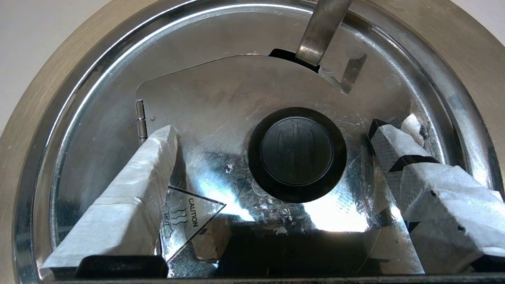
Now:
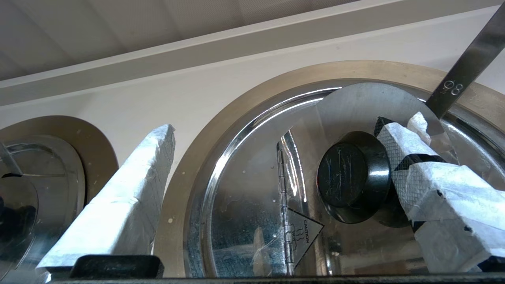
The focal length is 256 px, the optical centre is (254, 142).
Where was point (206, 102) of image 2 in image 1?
[38, 37]
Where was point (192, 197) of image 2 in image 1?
[23, 180]
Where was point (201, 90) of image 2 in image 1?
[29, 19]
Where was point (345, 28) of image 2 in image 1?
out of view
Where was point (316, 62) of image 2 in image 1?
out of view
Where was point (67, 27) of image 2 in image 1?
out of view
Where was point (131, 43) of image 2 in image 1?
out of view
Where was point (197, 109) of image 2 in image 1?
[26, 48]
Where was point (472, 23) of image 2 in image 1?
out of view
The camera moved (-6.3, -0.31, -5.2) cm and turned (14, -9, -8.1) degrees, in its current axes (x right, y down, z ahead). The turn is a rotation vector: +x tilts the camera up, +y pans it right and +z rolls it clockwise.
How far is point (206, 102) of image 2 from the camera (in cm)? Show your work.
In image 1: (38, 37)
Lens distortion: small
Without the rotation = (38, 37) rotated by (-14, 9, 8.1) degrees = (121, 90)
Parallax in x = 121 - 206 = -85 px
Pixels from centre = 121 - 254 = -133 px
Depth = (focal length * move right - pixels from centre * move ahead) / parallax = (256 * (-6.3) - (-133) * (-5.2)) / (-85) = (-1612.8 - 691.6) / (-85) = -2304.4 / (-85) = 27.1 cm
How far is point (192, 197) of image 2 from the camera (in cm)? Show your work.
In image 1: (23, 180)
Lens distortion: small
Without the rotation = (23, 180) rotated by (-14, 9, 8.1) degrees = (72, 210)
Parallax in x = 72 - 192 = -120 px
Pixels from centre = 72 - 254 = -182 px
Depth = (focal length * move right - pixels from centre * move ahead) / parallax = (256 * (-6.3) - (-182) * (-5.2)) / (-120) = (-1612.8 - 946.4) / (-120) = -2559.2 / (-120) = 21.3 cm
